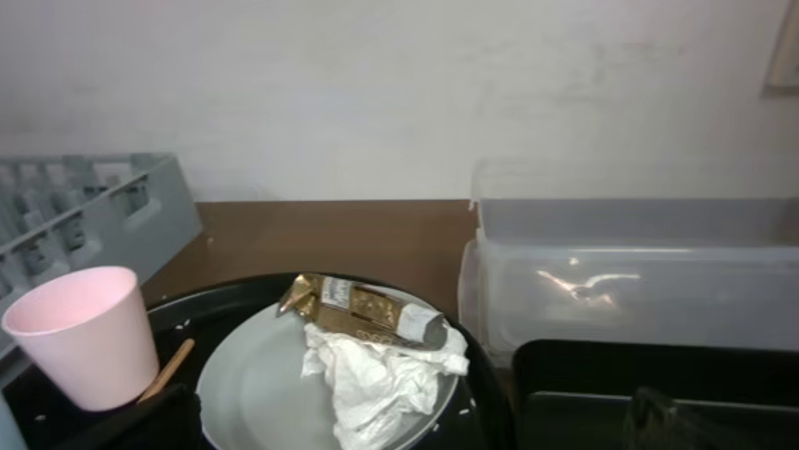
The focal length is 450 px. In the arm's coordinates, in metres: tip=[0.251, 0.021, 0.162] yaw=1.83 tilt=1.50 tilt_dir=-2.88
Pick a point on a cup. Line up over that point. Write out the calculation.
Cup: pixel (81, 333)
Spot straight below the gripper: below the image
Gap right in the image ~ -0.214 m
Gap up in the image ~ 0.150 m
Image right, in the arm's axes = (cos(yaw), sin(yaw)) = (cos(1.83), sin(1.83)) = (-0.256, 0.967)
Image up, in the arm's axes = (-sin(yaw), cos(yaw)) = (-0.967, -0.256)
Move = gap right * image right + gap up * image up = -0.214 * (-0.256, 0.967) + 0.150 * (-0.967, -0.256) = (-0.090, -0.245) m
Goal = tip + move = (0.251, 0.021) + (-0.090, -0.245) = (0.161, -0.224) m
Distance to move = sqrt((-0.090)**2 + (-0.245)**2) = 0.261 m
Already lined up (within 0.02 m)? 0.261 >= 0.02, so no
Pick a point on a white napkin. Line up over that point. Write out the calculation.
White napkin: pixel (381, 377)
Spot straight below the gripper: below the image
Gap right in the image ~ -0.027 m
Gap up in the image ~ 0.145 m
Image right, in the arm's axes = (cos(yaw), sin(yaw)) = (cos(1.83), sin(1.83)) = (-0.256, 0.967)
Image up, in the arm's axes = (-sin(yaw), cos(yaw)) = (-0.967, -0.256)
Move = gap right * image right + gap up * image up = -0.027 * (-0.256, 0.967) + 0.145 * (-0.967, -0.256) = (-0.133, -0.063) m
Goal = tip + move = (0.251, 0.021) + (-0.133, -0.063) = (0.118, -0.042) m
Distance to move = sqrt((-0.133)**2 + (-0.063)**2) = 0.147 m
Already lined up (within 0.02 m)? 0.147 >= 0.02, so no
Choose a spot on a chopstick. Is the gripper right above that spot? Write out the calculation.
Chopstick: pixel (171, 369)
Spot straight below the gripper: below the image
Gap right in the image ~ -0.199 m
Gap up in the image ~ 0.193 m
Image right, in the arm's axes = (cos(yaw), sin(yaw)) = (cos(1.83), sin(1.83)) = (-0.256, 0.967)
Image up, in the arm's axes = (-sin(yaw), cos(yaw)) = (-0.967, -0.256)
Move = gap right * image right + gap up * image up = -0.199 * (-0.256, 0.967) + 0.193 * (-0.967, -0.256) = (-0.136, -0.242) m
Goal = tip + move = (0.251, 0.021) + (-0.136, -0.242) = (0.115, -0.221) m
Distance to move = sqrt((-0.136)**2 + (-0.242)**2) = 0.278 m
Lined up (within 0.02 m)? 0.278 >= 0.02, so no
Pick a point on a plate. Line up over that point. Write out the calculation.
Plate: pixel (268, 413)
Spot straight below the gripper: below the image
Gap right in the image ~ -0.109 m
Gap up in the image ~ 0.149 m
Image right, in the arm's axes = (cos(yaw), sin(yaw)) = (cos(1.83), sin(1.83)) = (-0.256, 0.967)
Image up, in the arm's axes = (-sin(yaw), cos(yaw)) = (-0.967, -0.256)
Move = gap right * image right + gap up * image up = -0.109 * (-0.256, 0.967) + 0.149 * (-0.967, -0.256) = (-0.116, -0.144) m
Goal = tip + move = (0.251, 0.021) + (-0.116, -0.144) = (0.135, -0.123) m
Distance to move = sqrt((-0.116)**2 + (-0.144)**2) = 0.185 m
Already lined up (within 0.02 m)? 0.185 >= 0.02, so no
